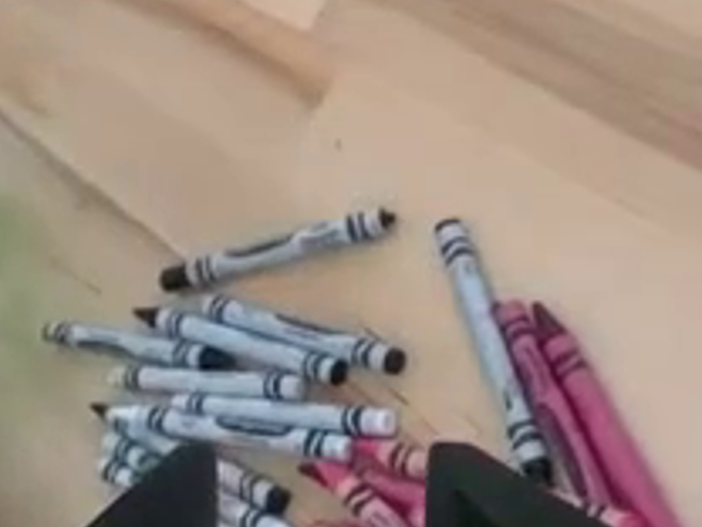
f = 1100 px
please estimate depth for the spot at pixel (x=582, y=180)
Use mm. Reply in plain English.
Roughly 331 mm.
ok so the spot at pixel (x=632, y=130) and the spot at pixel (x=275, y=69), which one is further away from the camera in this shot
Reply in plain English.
the spot at pixel (x=275, y=69)
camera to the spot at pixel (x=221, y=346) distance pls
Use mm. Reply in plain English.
Looks like 370 mm.
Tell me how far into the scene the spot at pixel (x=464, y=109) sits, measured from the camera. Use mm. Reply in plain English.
It's about 360 mm away.
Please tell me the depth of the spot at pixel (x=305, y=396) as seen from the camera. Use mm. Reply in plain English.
351 mm from the camera.
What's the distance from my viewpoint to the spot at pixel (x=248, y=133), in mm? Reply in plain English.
The depth is 402 mm.
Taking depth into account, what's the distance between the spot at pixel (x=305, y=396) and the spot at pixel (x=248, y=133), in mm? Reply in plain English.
106 mm or so.
